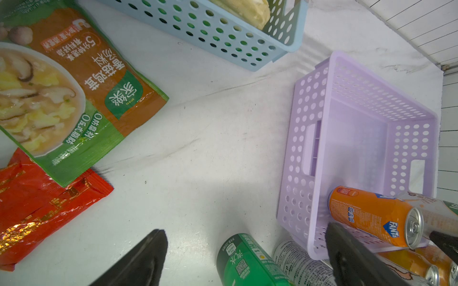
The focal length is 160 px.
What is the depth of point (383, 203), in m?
0.237
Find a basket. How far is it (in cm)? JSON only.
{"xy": [361, 129], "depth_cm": 36.0}
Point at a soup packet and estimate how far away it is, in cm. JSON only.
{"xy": [77, 98], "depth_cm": 15.4}
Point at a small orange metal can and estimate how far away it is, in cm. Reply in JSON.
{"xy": [380, 215], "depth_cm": 23.0}
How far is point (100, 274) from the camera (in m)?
0.177
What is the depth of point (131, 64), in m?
0.187
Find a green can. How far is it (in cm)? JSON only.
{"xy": [245, 266], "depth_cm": 18.0}
